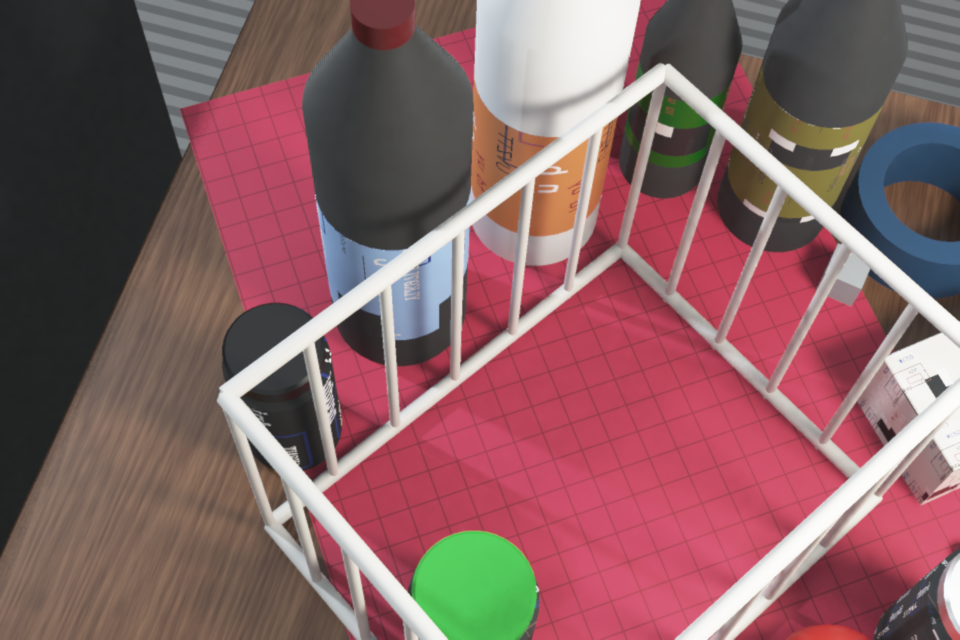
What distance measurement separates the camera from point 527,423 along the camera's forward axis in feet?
2.90

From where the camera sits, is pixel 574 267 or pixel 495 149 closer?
pixel 495 149

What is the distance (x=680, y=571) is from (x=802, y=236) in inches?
9.62

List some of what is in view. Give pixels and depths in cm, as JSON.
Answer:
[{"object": "bottle", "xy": [390, 172], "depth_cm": 69.0}]

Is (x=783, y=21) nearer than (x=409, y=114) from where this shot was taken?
No

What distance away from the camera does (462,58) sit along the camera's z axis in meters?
1.01

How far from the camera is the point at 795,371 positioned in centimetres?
90.5

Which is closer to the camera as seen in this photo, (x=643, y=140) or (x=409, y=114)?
(x=409, y=114)

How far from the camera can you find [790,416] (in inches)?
34.69

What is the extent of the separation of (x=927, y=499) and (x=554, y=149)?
337 mm

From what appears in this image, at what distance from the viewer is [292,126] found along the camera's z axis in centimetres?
97.9

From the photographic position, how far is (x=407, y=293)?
80.8cm

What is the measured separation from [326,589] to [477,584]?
0.436 feet

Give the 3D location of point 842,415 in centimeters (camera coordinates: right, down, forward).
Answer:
(21.7, 5.7, 82.9)

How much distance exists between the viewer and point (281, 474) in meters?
0.65

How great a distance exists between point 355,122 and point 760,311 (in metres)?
0.36

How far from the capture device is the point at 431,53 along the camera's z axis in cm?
67.4

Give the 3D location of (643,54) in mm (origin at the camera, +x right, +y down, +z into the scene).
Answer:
(101, -164, 857)
